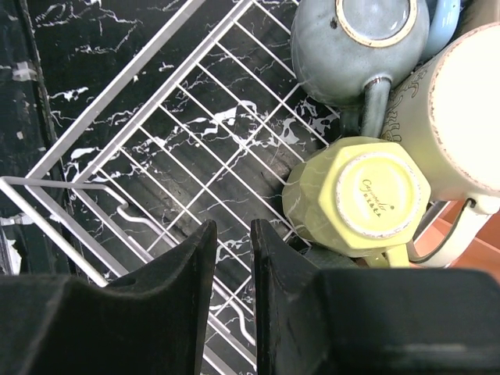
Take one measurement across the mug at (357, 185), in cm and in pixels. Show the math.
Real size: about 6.9 cm
Edges: (338, 252), (372, 138)
Size in the image = sqrt((372 - 338)^2 + (252 - 138)^2) = 119 px
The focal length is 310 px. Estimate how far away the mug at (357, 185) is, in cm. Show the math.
Distance from the camera = focal length * real size / size in the image = 310 * 6.9 / 119 = 18.0 cm
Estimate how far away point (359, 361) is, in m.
0.028
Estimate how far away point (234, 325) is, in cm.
31.8
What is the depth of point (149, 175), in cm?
32.1
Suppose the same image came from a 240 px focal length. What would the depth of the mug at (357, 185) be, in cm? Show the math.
Distance from the camera = focal length * real size / size in the image = 240 * 6.9 / 119 = 13.9 cm
